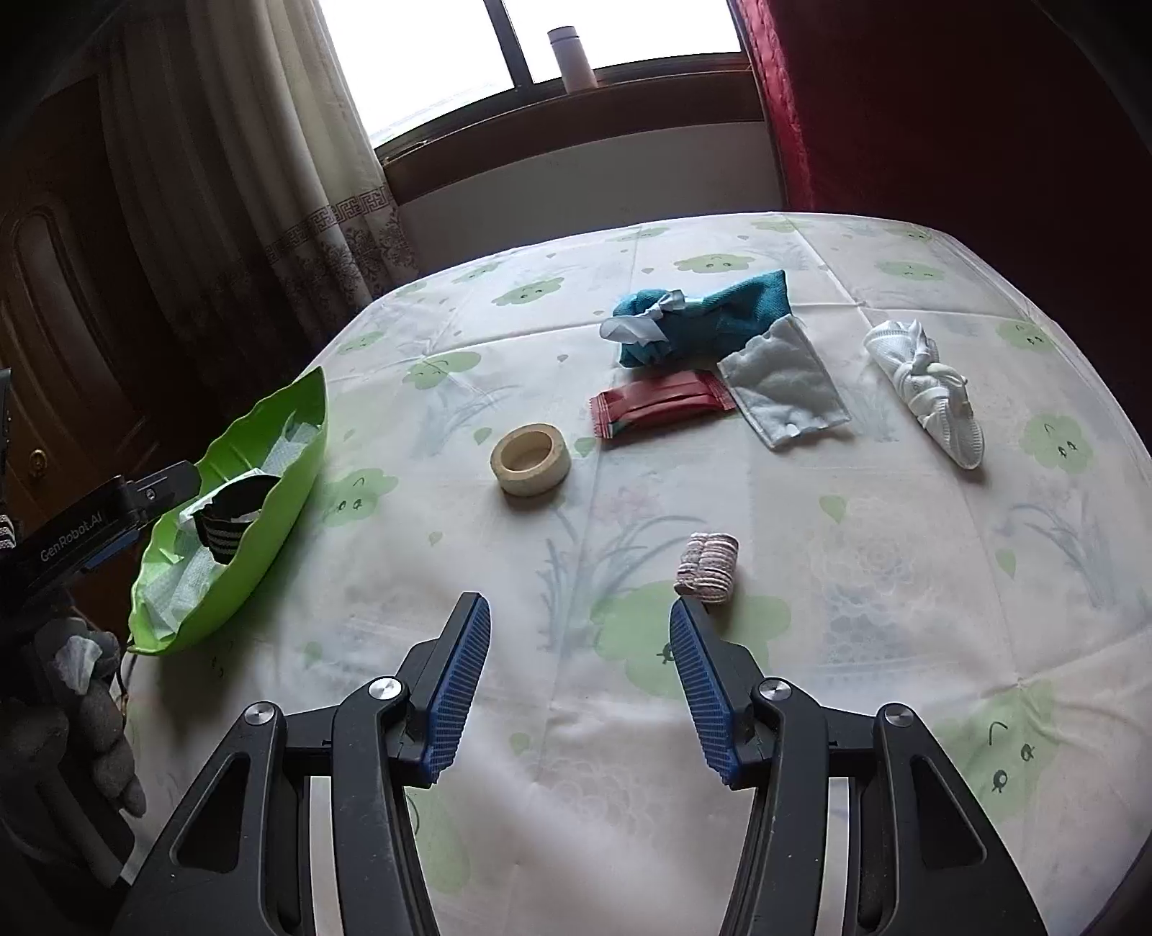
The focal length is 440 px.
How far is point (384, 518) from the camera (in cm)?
21.9
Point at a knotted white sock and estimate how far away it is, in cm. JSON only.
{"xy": [929, 389], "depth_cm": 15.2}
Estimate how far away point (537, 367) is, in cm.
27.6
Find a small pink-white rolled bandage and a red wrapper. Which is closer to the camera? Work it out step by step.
Small pink-white rolled bandage: pixel (710, 566), depth ≈ 13.9 cm
Red wrapper: pixel (663, 412), depth ≈ 20.6 cm
Comparison: 13.9 < 20.6
Closer to the camera: small pink-white rolled bandage
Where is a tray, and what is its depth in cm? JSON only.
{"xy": [238, 548], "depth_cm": 17.0}
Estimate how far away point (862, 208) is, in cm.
43.1
